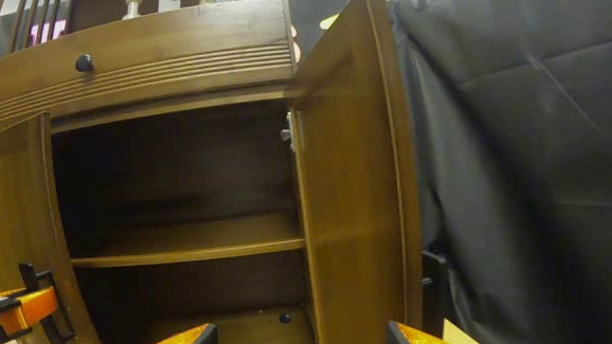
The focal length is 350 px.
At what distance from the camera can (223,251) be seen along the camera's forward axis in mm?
454

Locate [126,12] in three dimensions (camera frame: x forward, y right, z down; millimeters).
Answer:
(643, -421, -437)

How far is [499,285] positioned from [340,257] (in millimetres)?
914

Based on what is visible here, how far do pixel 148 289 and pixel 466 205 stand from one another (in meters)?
1.02

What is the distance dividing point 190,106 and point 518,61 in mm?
894

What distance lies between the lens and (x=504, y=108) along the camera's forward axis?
88.4 cm

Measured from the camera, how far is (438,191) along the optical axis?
3.847 feet

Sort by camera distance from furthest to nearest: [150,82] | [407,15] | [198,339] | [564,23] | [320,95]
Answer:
[407,15]
[564,23]
[150,82]
[320,95]
[198,339]

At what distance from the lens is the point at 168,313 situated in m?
0.76

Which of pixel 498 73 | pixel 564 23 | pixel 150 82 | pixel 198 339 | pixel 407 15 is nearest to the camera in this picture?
pixel 198 339

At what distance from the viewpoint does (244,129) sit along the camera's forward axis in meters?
0.76

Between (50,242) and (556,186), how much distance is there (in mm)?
1041

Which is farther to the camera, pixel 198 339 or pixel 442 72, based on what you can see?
pixel 442 72

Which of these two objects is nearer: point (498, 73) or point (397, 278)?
point (397, 278)

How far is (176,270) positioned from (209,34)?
0.64m

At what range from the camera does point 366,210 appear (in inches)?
8.00

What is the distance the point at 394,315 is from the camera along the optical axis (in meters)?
0.17

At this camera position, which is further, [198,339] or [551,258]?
[551,258]

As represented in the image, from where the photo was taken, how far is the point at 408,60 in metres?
1.35

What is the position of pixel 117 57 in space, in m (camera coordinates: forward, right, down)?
(0.395, -0.260, -0.183)

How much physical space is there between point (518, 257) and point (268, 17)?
3.193ft

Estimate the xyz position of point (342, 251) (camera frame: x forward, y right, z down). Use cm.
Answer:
(27.6, 3.1, 7.5)

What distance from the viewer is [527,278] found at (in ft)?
2.65
